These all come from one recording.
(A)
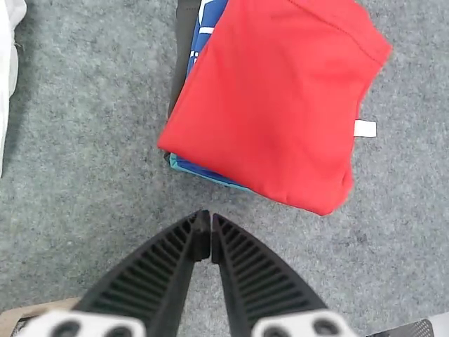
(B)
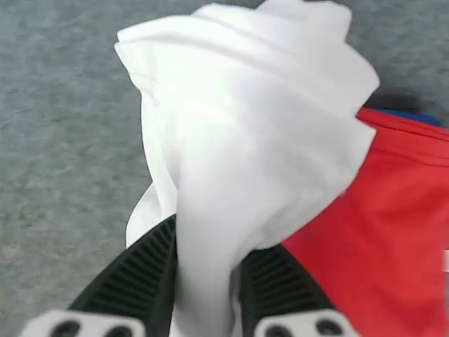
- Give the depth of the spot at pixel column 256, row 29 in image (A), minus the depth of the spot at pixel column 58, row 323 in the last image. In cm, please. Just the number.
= 17.6
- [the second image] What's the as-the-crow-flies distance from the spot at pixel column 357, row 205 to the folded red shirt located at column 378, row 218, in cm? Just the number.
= 1.6
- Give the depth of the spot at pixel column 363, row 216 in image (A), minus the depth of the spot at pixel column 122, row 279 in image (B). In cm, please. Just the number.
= 25.8
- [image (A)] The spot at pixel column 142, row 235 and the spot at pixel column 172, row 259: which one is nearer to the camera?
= spot at pixel column 172, row 259
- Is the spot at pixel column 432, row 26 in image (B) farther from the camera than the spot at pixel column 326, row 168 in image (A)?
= yep
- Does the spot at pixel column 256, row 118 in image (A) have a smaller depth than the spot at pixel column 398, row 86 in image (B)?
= yep
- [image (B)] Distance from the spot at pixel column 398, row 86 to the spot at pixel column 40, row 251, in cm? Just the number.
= 36.0
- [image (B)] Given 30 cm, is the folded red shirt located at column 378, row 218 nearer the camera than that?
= yep
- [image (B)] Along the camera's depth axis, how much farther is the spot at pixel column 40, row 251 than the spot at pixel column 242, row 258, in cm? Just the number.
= 17.5
